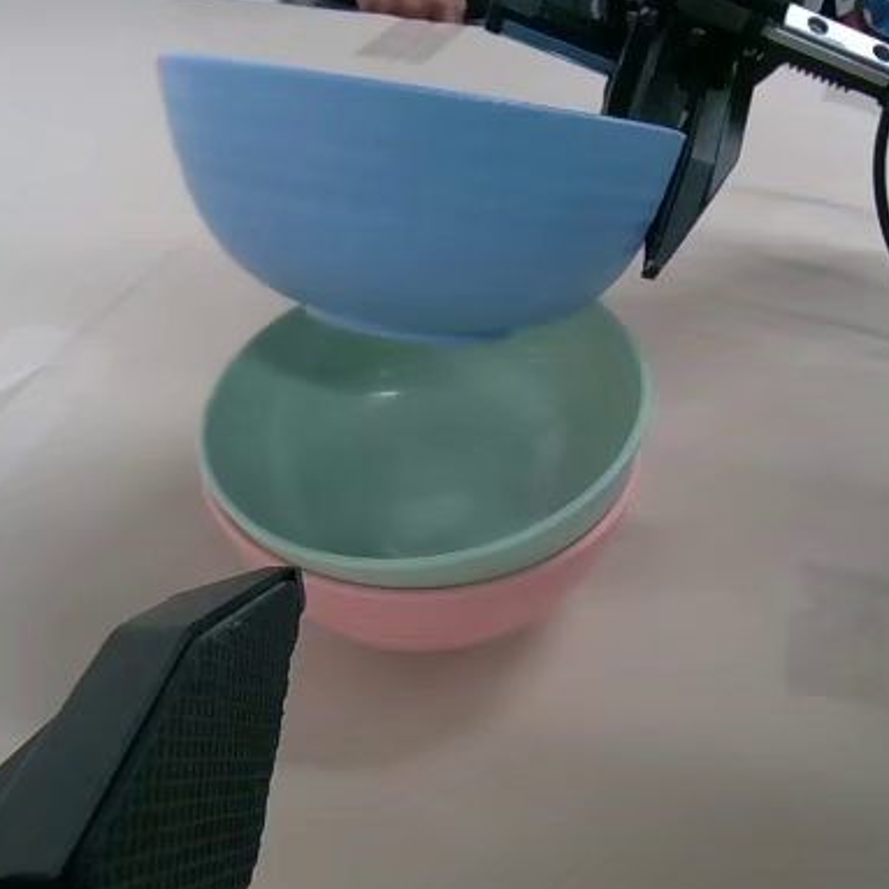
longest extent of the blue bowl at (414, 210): 11.1 centimetres.
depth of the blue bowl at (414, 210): 19.7 centimetres.
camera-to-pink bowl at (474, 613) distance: 23.2 centimetres.
